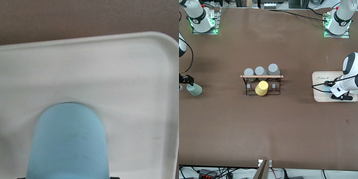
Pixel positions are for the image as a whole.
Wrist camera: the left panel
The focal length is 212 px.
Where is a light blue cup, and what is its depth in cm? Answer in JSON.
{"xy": [67, 165], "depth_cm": 12.5}
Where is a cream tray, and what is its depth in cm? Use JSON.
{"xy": [140, 83], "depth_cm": 18.7}
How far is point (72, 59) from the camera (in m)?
0.18
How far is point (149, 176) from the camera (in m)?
0.23
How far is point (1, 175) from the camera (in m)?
0.22
